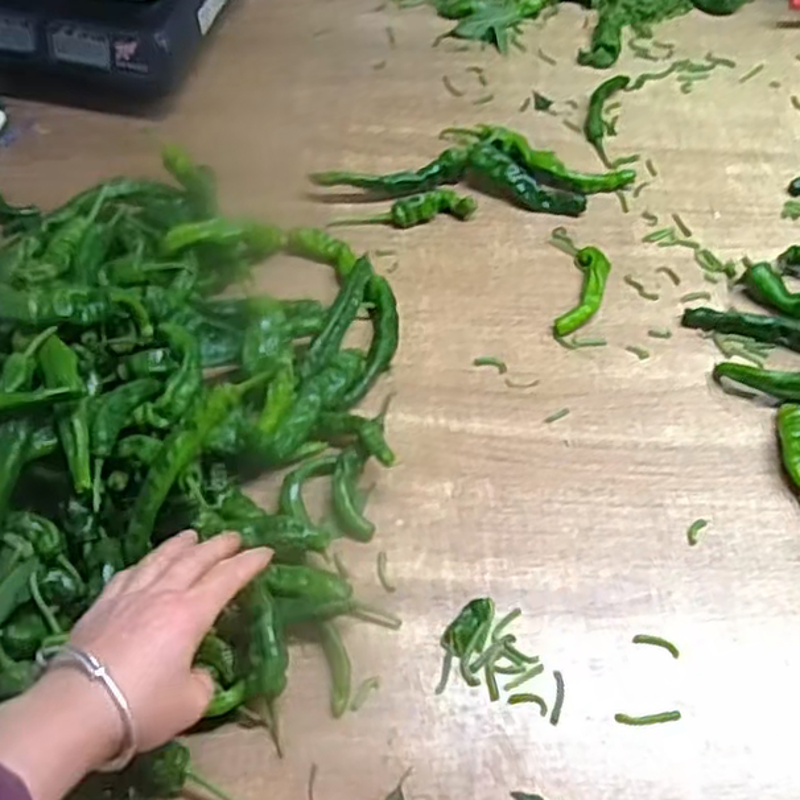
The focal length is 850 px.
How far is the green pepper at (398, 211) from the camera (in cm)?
78.8
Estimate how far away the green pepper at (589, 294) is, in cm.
73.2
